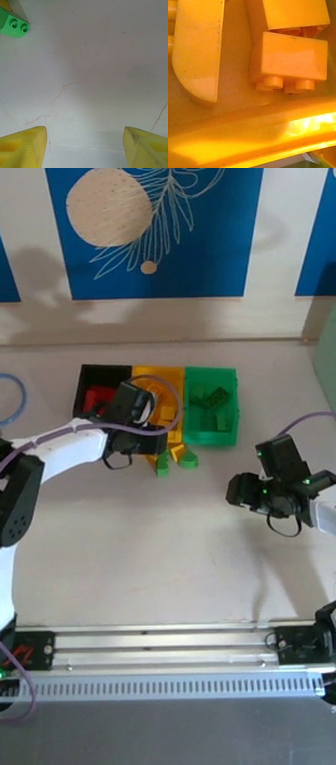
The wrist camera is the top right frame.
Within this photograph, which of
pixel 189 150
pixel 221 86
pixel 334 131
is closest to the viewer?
pixel 189 150

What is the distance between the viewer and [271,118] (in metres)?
0.088

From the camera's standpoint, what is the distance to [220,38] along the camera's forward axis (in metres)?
0.101

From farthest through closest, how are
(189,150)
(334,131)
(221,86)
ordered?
(221,86)
(334,131)
(189,150)

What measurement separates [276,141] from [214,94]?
0.032 m

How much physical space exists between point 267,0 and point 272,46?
0.070ft

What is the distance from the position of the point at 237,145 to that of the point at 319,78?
4.8 centimetres

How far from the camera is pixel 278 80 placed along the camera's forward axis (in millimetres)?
107

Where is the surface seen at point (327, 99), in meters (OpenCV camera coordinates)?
(0.032, 0.007, 0.098)

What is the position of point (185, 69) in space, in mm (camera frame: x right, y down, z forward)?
(-26, -6, 96)

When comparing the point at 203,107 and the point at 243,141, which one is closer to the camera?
the point at 243,141

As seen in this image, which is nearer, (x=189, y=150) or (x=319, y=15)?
(x=189, y=150)

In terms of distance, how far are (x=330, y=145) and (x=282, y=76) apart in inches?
1.49

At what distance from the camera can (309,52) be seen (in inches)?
4.27

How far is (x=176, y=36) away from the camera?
0.322 ft

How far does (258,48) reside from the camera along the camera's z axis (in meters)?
0.112

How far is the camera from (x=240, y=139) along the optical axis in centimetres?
8.7

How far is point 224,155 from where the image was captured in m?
0.089

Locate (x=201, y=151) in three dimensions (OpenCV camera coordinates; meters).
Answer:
(-0.018, 0.024, 0.085)

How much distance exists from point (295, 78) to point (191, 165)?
2.25 inches

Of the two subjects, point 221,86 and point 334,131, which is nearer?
point 334,131

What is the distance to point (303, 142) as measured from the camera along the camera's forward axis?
102 millimetres

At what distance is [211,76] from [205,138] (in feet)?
0.089
